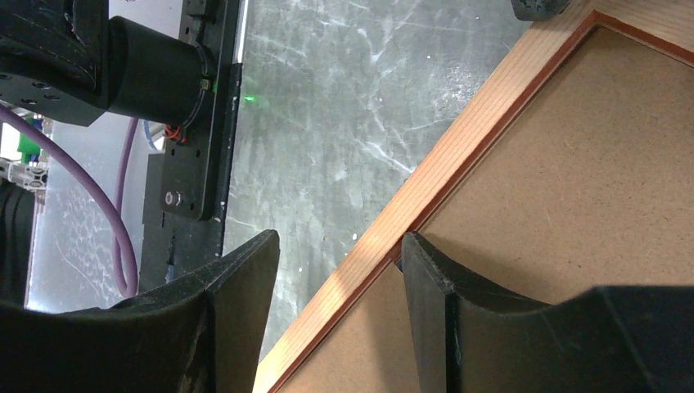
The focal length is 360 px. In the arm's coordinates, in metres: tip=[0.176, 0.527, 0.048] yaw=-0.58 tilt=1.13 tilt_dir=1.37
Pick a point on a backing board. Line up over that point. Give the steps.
Backing board: pixel (590, 163)
Where the gripper would land: (360, 239)
Offset right in the picture ~ 0.088 m
Offset up in the picture ~ 0.024 m
Picture right, in the arm's axes = (cos(yaw), sin(yaw)) = (cos(-0.58), sin(-0.58)) = (0.836, -0.548)
Picture up, in the arm's axes = (-sin(yaw), cos(yaw)) = (0.548, 0.836)
Move = offset right * picture right + offset up * picture up = 0.088 * (0.836, -0.548) + 0.024 * (0.548, 0.836) = (0.087, -0.028) m
New position = tip + move = (0.176, 0.527) + (0.087, -0.028) = (0.263, 0.499) m
Length of the move = sqrt(0.087**2 + (-0.028)**2) = 0.091 m
Already lined up (within 0.02 m)? 0.091 >= 0.02, so no
